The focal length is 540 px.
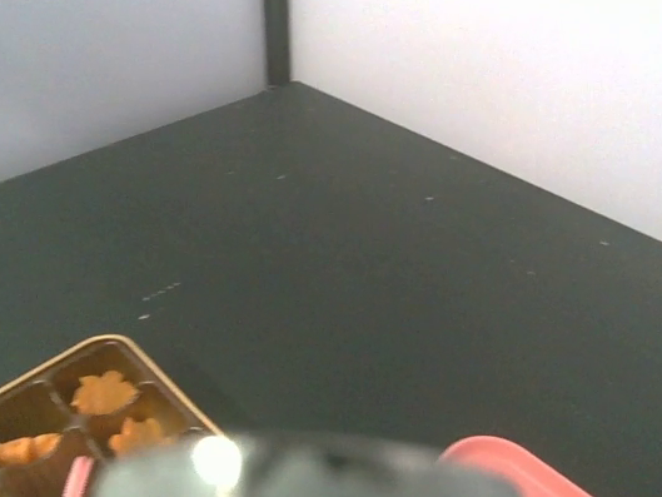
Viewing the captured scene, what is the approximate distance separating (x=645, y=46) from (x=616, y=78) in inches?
1.41

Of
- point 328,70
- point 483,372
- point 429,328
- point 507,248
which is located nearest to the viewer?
point 483,372

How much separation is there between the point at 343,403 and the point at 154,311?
0.552ft

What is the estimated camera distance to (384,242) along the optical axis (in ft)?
1.631

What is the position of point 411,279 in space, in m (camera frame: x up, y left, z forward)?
(-0.026, -0.068, 0.455)

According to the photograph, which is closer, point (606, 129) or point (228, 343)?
point (228, 343)

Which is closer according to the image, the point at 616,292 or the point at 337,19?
the point at 616,292

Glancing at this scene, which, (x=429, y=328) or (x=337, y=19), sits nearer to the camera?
(x=429, y=328)

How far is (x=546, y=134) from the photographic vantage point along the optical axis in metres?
0.575

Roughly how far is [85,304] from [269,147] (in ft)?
0.962

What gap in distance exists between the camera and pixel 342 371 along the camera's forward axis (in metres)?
0.379

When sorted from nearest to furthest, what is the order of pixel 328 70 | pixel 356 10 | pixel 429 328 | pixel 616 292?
pixel 429 328
pixel 616 292
pixel 356 10
pixel 328 70

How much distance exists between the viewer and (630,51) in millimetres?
481

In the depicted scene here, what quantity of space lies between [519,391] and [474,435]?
0.051m

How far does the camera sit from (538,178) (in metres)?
0.603

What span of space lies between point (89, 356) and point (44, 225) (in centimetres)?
23.8

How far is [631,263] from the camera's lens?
48.0cm

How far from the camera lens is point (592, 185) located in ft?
1.840

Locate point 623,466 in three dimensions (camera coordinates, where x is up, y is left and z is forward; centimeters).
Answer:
(-13.4, -18.0, 32.4)

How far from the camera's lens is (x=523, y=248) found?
1.614 ft

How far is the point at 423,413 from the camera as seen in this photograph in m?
0.352

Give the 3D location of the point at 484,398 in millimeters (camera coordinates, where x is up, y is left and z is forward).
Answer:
(-102, -104, 362)

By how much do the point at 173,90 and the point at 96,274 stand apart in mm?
372
